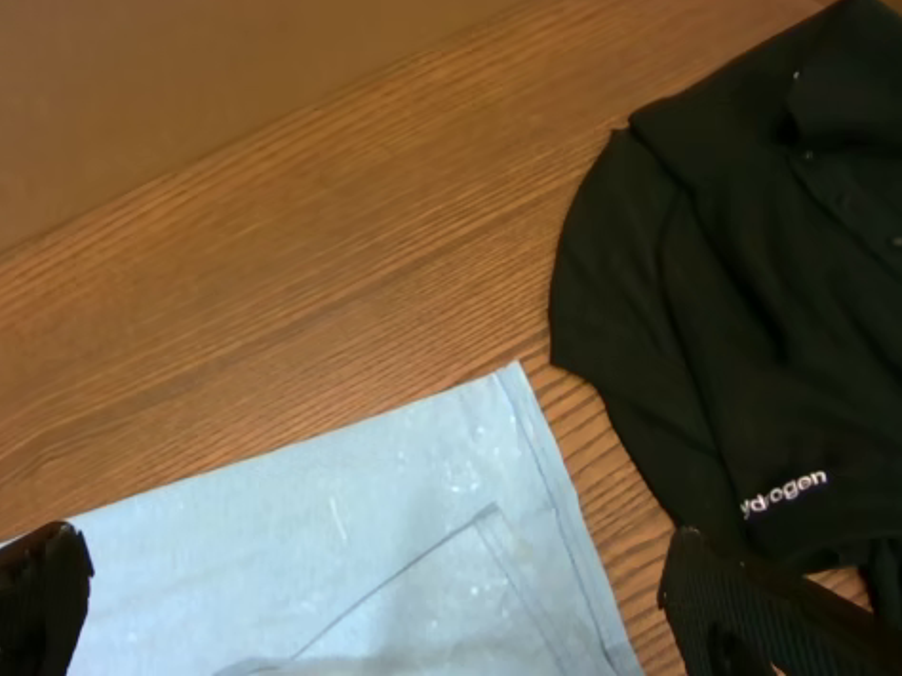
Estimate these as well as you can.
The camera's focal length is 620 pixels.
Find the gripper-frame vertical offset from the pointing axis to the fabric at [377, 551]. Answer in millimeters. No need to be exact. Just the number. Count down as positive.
177

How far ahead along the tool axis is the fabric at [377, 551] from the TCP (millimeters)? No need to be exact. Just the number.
184

